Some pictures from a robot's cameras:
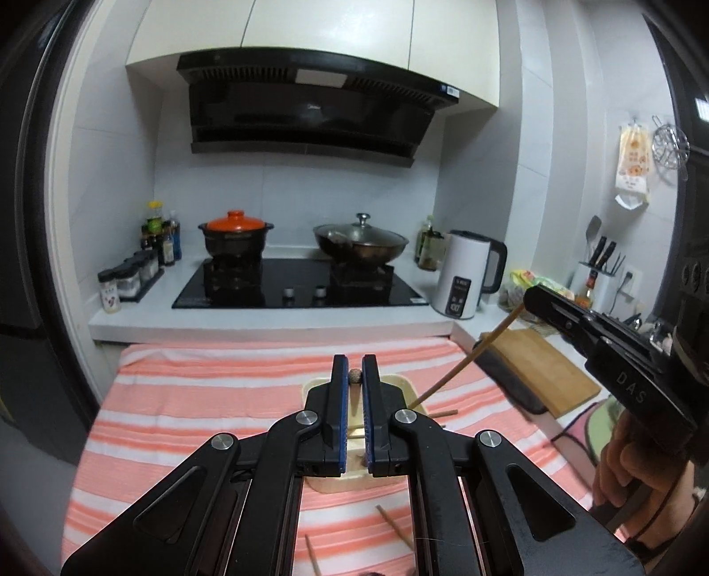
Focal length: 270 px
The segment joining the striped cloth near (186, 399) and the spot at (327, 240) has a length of 23.0 inches.
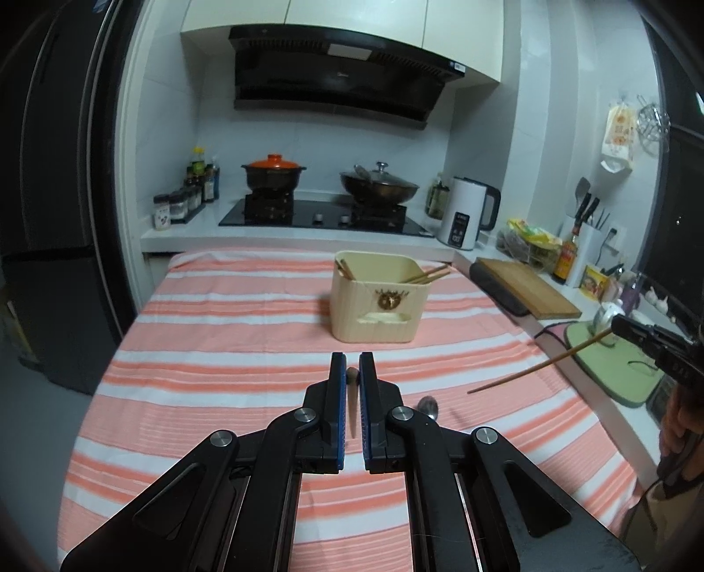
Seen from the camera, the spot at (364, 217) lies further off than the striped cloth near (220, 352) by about 24.0 inches.
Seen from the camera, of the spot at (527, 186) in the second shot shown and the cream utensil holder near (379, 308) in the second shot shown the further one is the spot at (527, 186) in the second shot shown.
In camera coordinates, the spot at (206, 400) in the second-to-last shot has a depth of 16.9 inches.
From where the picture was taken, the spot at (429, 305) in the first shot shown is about 32.4 inches away.
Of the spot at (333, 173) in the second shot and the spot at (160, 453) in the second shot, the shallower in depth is the spot at (160, 453) in the second shot.
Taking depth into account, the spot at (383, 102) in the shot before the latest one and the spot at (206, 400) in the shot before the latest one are 39.7 inches apart.
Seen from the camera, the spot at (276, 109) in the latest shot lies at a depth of 39.4 inches.
